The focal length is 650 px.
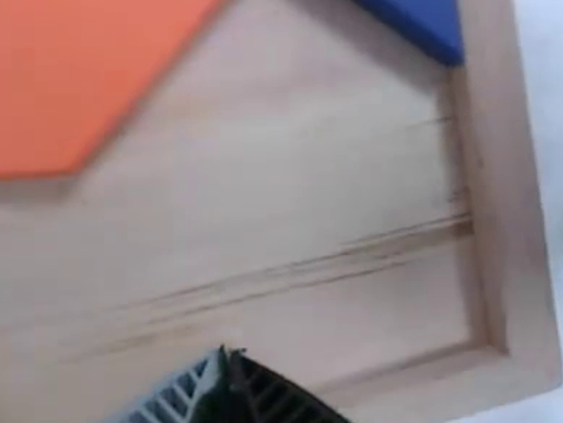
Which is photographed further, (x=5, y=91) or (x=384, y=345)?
(x=384, y=345)

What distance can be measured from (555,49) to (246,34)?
61mm

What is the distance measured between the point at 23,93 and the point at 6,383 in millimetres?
56

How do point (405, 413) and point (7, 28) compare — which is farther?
point (405, 413)

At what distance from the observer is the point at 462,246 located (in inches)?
5.39

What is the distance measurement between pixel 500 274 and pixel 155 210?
0.072 meters

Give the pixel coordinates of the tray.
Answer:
(238, 239)

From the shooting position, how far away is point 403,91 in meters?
0.131

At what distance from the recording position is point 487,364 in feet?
0.459

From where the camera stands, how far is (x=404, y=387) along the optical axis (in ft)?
0.455

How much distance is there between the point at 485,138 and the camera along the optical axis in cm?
13.4

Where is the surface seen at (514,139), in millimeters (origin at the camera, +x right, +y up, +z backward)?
(47, 14, -134)

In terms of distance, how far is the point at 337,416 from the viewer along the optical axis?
0.351 ft

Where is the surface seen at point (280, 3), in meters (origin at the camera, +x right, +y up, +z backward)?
(0.000, 0.039, -0.126)

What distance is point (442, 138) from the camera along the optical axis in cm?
13.3

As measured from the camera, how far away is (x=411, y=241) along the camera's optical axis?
0.136 m

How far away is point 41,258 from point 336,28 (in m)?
0.072
